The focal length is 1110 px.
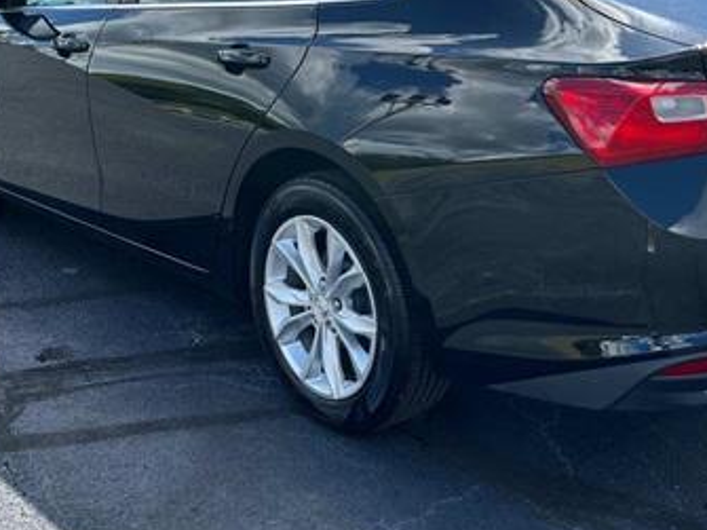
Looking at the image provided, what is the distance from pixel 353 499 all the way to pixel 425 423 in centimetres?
51

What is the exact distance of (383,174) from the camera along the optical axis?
2994 mm

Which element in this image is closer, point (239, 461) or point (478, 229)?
point (478, 229)

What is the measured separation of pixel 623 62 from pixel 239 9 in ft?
4.84

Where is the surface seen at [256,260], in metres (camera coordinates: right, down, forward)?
(-0.31, -0.01, 3.61)

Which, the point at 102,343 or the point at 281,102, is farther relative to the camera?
the point at 102,343

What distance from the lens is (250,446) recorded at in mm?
3426

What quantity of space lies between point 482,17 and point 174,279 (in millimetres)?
2126

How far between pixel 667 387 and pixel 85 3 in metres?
2.81

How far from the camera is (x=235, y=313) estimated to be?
14.7 feet

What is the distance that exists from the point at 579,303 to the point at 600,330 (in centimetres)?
8

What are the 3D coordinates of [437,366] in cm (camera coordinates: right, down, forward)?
(23, 28, 308)

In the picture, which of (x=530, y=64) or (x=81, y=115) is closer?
(x=530, y=64)

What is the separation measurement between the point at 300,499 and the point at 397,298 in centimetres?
61

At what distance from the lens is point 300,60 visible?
10.7 feet

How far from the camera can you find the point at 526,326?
2765 millimetres

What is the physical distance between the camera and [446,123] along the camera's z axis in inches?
112

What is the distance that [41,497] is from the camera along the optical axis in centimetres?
319

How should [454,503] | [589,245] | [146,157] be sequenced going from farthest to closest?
1. [146,157]
2. [454,503]
3. [589,245]

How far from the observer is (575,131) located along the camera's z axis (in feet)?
8.43

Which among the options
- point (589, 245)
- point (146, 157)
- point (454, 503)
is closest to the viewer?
point (589, 245)

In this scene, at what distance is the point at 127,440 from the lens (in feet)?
11.4

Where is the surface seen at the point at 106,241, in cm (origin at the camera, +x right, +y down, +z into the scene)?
(-95, -9, 441)
